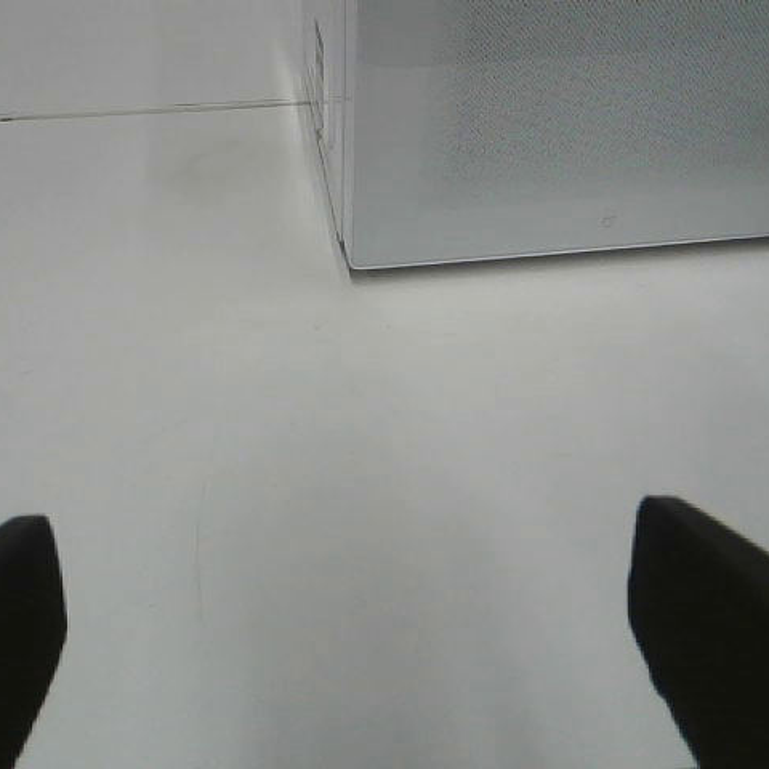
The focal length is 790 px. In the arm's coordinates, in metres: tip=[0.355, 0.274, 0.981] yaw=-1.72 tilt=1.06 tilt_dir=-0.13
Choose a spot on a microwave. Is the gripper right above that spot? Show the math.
Microwave: at (489, 128)
Spot straight below the gripper: below the image
Offset right in the image ~ 0.087 m
Offset up in the image ~ 0.342 m
Image right, in the arm's axes = (cos(yaw), sin(yaw)) = (cos(-1.72), sin(-1.72)) = (-0.149, -0.989)
Image up, in the arm's axes = (-sin(yaw), cos(yaw)) = (0.989, -0.149)
Move = offset right * image right + offset up * image up = 0.087 * (-0.149, -0.989) + 0.342 * (0.989, -0.149) = (0.325, -0.137) m
Goal = tip + move = (0.355, 0.274) + (0.325, -0.137) = (0.680, 0.137) m
Distance to move = sqrt(0.325**2 + (-0.137)**2) = 0.353 m
Lined up (within 0.02 m)? 0.353 >= 0.02, so no
